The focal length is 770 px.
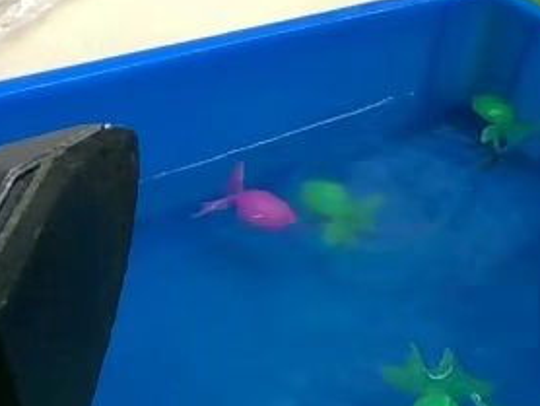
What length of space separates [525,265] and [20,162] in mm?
247

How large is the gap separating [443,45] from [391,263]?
0.12 m

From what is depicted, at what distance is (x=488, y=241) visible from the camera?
0.30 meters

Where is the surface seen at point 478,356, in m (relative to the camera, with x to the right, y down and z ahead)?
(0.070, 0.051, 0.250)

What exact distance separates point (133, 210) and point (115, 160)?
0.01 meters

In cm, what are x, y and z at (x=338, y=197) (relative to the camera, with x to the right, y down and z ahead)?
(2.9, -0.2, 31.8)

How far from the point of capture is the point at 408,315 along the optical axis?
266 mm

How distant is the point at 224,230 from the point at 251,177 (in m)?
0.03

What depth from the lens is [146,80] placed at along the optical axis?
271 millimetres

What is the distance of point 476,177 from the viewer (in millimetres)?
337

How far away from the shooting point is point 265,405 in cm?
23.6

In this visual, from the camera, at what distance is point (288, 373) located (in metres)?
0.24

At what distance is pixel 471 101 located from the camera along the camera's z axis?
37.2 centimetres

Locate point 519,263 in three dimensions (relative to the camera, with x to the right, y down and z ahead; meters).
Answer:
(0.097, 0.024, 0.290)

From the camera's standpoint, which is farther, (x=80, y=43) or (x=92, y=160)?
(x=80, y=43)

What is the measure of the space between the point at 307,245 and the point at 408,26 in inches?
4.44

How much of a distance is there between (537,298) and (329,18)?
5.35 inches

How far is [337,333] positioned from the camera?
259 millimetres

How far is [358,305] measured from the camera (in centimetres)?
26.9
